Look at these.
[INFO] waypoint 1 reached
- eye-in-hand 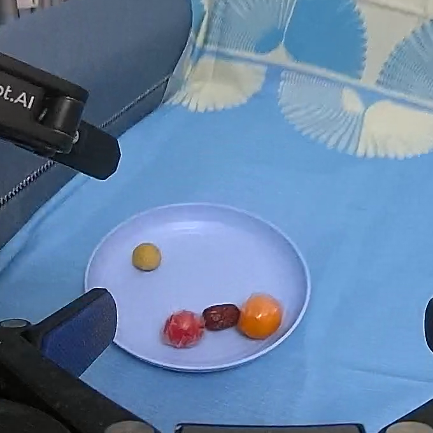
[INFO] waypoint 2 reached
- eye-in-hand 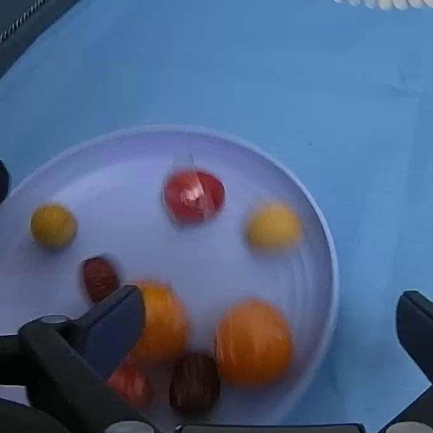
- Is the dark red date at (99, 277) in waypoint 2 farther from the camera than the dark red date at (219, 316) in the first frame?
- No
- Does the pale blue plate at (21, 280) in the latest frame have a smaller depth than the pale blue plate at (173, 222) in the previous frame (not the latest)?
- Yes
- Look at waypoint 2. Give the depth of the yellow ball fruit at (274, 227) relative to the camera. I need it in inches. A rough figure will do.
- ~10 inches
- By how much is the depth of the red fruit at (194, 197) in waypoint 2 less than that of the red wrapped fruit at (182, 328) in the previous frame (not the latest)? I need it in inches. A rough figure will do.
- 4 inches
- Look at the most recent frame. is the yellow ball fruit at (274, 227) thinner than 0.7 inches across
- No
